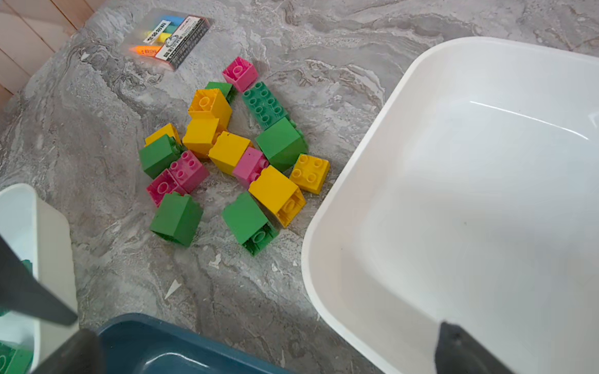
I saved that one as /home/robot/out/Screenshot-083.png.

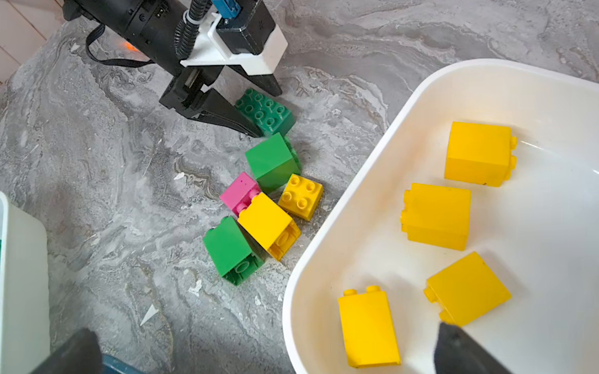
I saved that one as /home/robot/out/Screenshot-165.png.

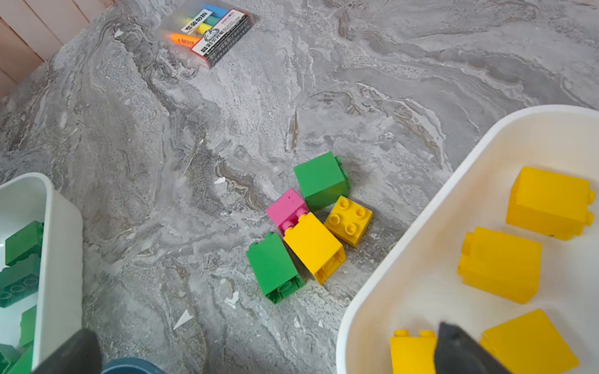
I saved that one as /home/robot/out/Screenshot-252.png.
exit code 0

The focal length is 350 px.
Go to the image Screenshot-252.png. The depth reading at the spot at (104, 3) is 0.66 m.
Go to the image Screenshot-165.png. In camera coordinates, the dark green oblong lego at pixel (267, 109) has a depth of 0.35 m.
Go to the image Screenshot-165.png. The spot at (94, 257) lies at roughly 0.35 m from the camera.
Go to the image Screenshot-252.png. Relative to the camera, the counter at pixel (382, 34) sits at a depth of 0.41 m.
